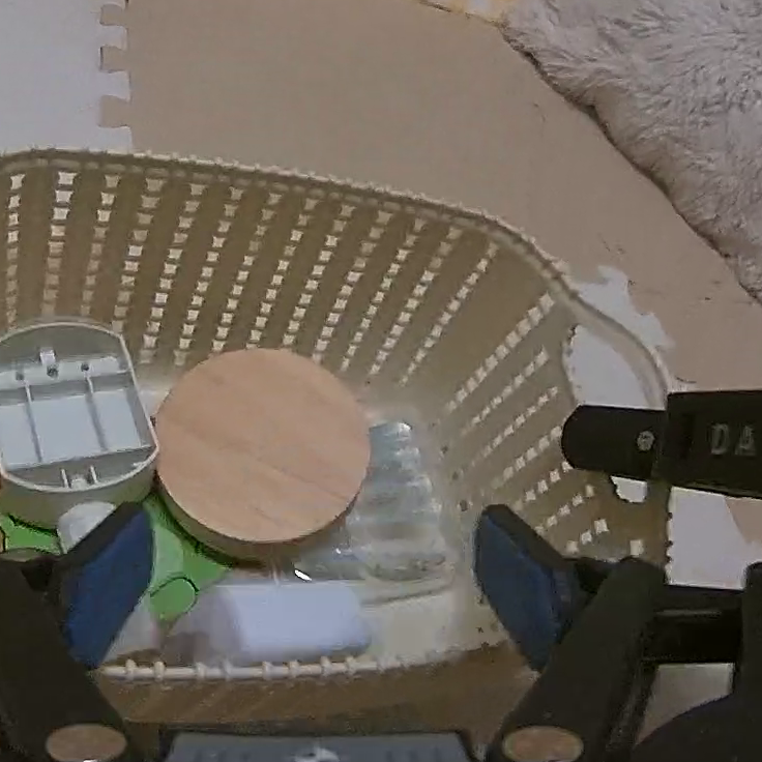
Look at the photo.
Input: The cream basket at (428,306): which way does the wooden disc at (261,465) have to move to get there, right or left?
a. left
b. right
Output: b
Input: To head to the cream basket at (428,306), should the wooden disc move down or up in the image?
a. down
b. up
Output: b
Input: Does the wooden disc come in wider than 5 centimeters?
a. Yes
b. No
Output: a
